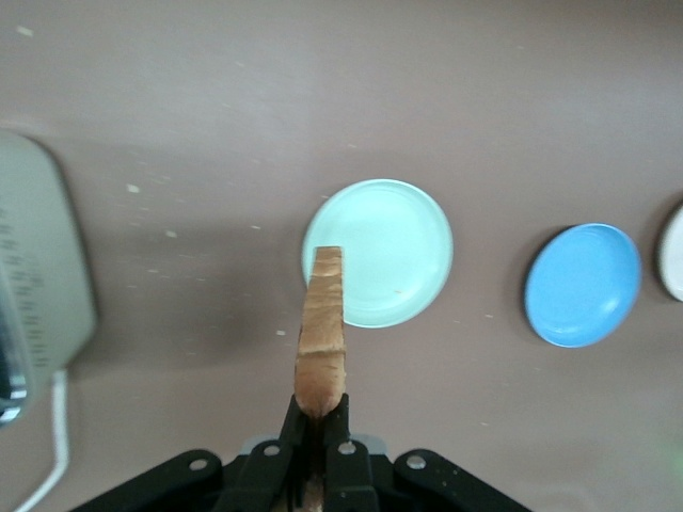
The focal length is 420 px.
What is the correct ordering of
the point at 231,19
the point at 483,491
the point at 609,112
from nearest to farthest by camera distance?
the point at 483,491
the point at 231,19
the point at 609,112

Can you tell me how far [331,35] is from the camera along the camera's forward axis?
480 millimetres

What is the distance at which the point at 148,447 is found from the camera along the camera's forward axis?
55.5 cm

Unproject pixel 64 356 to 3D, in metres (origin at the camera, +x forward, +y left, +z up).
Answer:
(0.384, 0.263, -0.090)

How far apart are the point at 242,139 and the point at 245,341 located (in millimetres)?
259

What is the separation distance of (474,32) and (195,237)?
0.430m

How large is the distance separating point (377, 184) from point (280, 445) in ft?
1.420

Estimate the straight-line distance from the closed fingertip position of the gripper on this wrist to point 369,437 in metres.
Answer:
0.495

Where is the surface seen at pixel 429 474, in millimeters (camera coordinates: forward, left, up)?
(104, -21, -54)

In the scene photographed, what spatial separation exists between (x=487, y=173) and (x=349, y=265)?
22.7 centimetres

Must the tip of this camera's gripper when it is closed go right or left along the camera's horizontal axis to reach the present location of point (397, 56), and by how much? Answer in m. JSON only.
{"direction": "right", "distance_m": 0.074}

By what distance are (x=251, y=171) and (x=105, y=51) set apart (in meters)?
0.193

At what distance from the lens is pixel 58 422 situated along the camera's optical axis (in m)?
0.520

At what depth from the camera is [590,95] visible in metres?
0.569

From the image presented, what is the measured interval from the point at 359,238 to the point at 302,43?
0.242 metres

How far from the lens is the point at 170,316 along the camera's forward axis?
518 mm

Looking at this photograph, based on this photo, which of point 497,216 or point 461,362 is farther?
point 461,362

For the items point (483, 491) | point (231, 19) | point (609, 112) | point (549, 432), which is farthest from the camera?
point (549, 432)

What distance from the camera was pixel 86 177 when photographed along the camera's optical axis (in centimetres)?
46.0

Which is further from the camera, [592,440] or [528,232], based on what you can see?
[592,440]

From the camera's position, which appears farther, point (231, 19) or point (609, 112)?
point (609, 112)

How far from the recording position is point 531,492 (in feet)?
2.410

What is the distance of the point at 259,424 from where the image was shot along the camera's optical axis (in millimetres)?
583

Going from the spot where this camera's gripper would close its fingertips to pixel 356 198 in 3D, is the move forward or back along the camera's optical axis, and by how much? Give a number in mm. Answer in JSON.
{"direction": "forward", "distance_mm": 360}

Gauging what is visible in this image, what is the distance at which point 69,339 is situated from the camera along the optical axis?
0.395m

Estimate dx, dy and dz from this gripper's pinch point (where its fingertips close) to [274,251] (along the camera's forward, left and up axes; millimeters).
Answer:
(364, 79, 74)

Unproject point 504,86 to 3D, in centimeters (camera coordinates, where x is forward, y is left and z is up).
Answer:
(54.0, -20.9, 22.9)
